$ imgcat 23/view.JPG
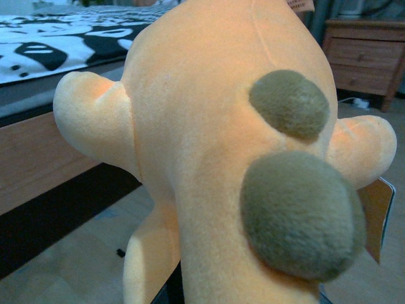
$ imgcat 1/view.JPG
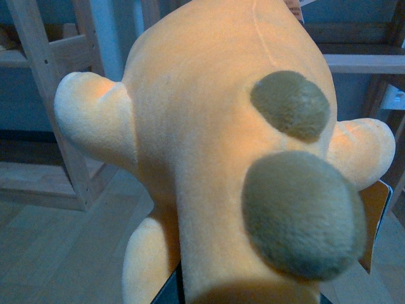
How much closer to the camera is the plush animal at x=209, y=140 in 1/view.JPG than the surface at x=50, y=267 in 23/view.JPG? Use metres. 0.612 meters
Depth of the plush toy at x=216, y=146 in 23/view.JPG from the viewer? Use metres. about 0.065 meters
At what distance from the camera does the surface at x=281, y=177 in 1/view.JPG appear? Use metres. about 0.049 meters
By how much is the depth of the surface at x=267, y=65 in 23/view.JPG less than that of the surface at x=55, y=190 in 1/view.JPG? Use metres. 0.814 meters
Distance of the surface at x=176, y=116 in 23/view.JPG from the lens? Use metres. about 0.083 meters
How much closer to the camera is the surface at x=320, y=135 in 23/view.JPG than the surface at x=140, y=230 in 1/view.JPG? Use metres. 0.056 meters
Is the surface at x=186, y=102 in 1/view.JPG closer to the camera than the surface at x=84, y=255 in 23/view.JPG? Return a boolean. true
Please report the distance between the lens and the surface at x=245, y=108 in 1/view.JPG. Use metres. about 0.061 meters
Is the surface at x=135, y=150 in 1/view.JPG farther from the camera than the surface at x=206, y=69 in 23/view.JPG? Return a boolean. true
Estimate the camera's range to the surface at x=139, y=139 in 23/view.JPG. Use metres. about 0.110 meters
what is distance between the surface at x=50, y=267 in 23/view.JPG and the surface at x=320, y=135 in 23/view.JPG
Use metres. about 0.815 meters
